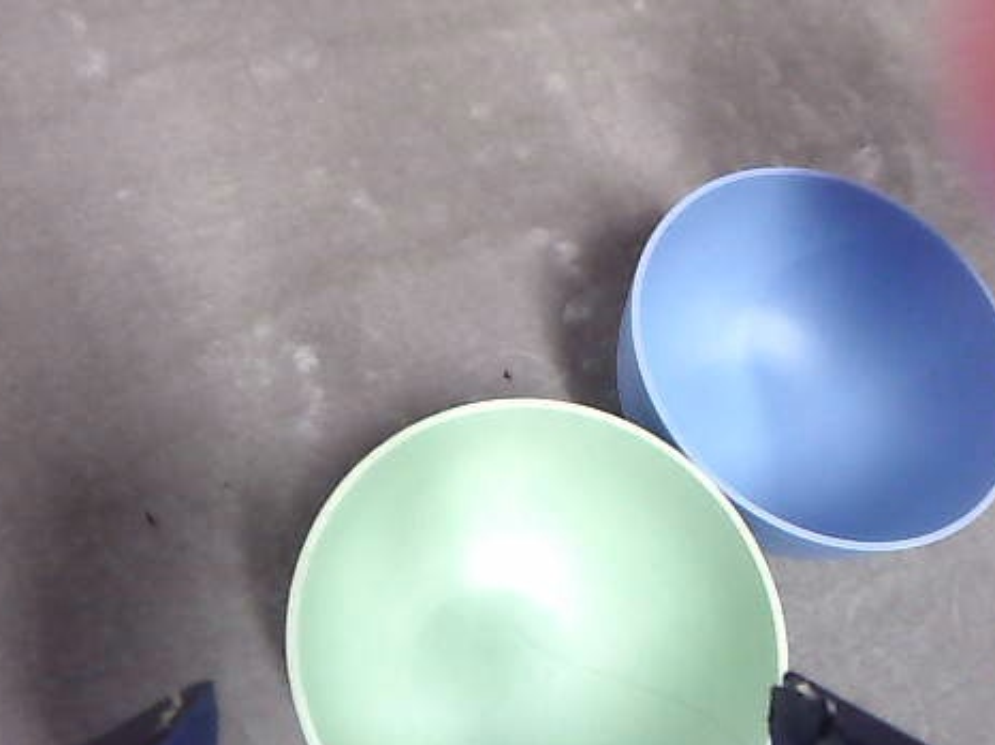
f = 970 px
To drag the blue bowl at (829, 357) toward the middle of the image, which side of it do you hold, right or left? left
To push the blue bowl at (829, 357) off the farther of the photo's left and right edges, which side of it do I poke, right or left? right
